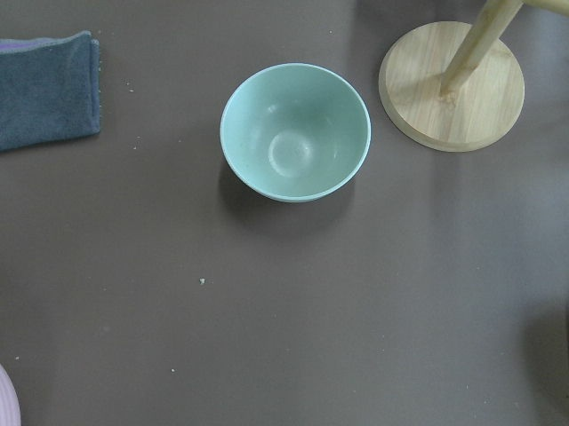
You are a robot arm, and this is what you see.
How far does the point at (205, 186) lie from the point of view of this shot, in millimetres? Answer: Approximately 413 mm.
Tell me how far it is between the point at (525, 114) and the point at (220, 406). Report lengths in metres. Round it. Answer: It comes to 0.42 m.
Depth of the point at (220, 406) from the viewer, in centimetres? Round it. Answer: About 36 cm from the camera.
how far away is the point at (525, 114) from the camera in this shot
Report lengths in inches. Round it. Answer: It's roughly 17 in from the lens.
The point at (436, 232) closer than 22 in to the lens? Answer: Yep.
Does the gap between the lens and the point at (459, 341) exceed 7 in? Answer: Yep.
